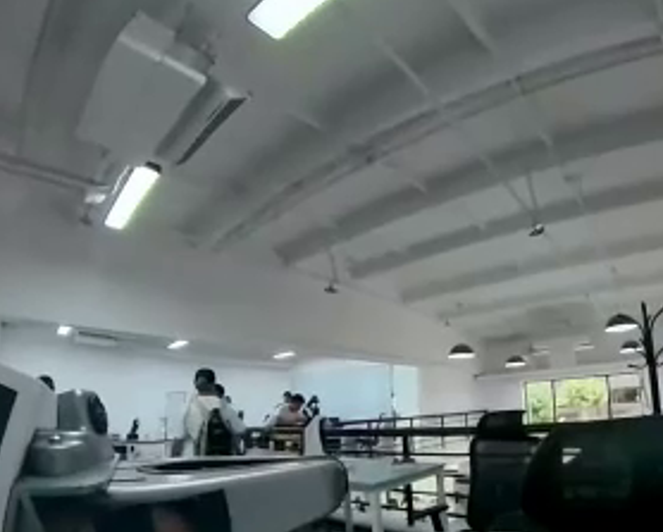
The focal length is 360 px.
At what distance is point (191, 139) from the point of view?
302.4 cm

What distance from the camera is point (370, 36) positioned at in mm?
2837

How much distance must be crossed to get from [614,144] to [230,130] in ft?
13.125

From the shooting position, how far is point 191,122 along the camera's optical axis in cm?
289.4

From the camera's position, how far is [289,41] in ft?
9.653

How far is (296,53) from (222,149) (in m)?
1.604

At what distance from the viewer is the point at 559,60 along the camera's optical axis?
7.868ft

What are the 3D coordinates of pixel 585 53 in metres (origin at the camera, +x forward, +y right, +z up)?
(2.275, 1.750, 1.788)

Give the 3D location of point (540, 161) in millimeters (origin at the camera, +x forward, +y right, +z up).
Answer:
(3744, 2258, 1324)

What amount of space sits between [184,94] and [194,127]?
362mm

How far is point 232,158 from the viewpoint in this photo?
4.512 meters

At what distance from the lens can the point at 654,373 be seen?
1.536 m

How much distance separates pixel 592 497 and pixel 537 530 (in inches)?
4.69

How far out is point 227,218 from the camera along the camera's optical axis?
5.586 meters

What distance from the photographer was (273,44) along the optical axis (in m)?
2.967

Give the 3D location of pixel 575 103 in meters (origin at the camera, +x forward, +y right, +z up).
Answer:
(3.000, 2.196, 1.742)

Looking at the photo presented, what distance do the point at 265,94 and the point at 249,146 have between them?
873 millimetres
